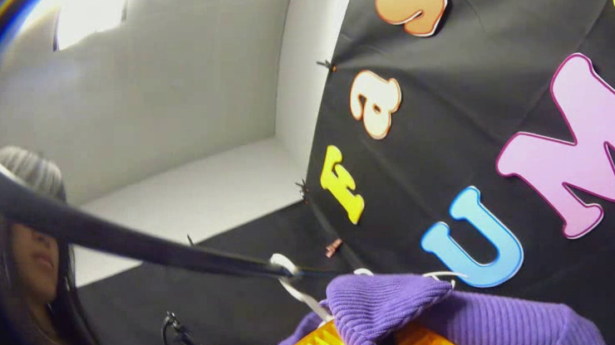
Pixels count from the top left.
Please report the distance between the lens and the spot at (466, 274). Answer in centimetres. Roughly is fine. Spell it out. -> fifty-seven centimetres
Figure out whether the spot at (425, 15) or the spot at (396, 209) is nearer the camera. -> the spot at (425, 15)
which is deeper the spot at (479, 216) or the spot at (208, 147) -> the spot at (208, 147)
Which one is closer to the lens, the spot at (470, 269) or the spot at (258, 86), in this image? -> the spot at (470, 269)
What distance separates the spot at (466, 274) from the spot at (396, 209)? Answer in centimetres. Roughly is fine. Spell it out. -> thirty-two centimetres
